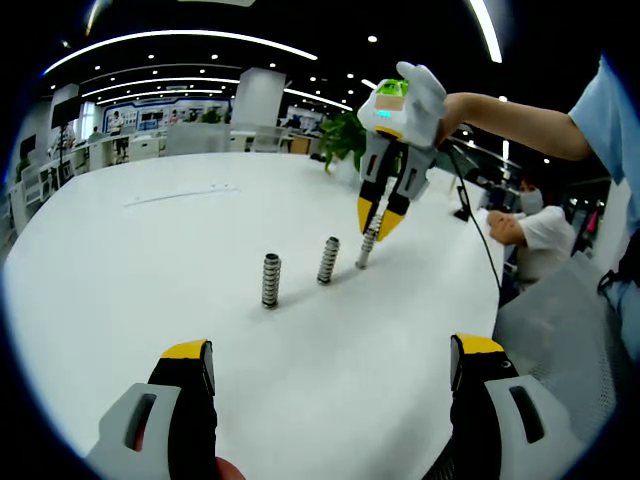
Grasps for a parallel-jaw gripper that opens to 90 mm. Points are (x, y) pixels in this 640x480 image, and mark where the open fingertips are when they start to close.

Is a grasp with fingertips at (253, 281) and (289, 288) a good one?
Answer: Yes

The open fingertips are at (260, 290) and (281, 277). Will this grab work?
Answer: Yes

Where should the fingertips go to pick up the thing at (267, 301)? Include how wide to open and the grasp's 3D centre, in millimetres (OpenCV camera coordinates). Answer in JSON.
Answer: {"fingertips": [[245, 272], [299, 295]], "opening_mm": 58, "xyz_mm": [-54, 38, 190]}

